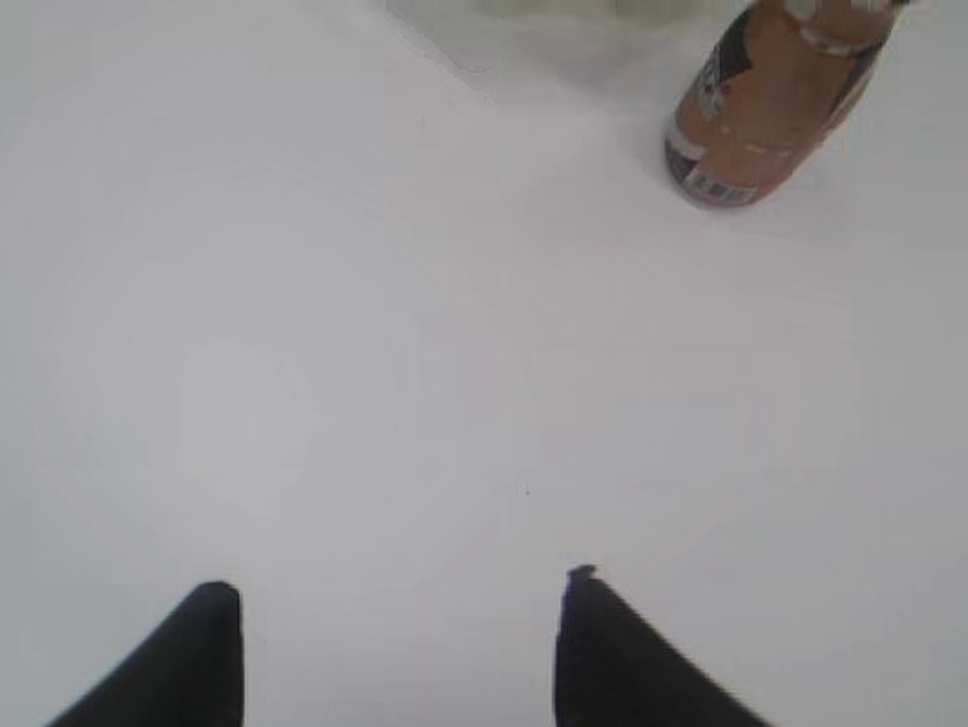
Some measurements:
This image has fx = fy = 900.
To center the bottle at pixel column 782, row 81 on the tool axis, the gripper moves 13.8 centimeters right and 6.6 centimeters up.
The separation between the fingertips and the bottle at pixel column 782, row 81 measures 28.8 centimeters.
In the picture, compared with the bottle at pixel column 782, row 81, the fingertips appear lower.
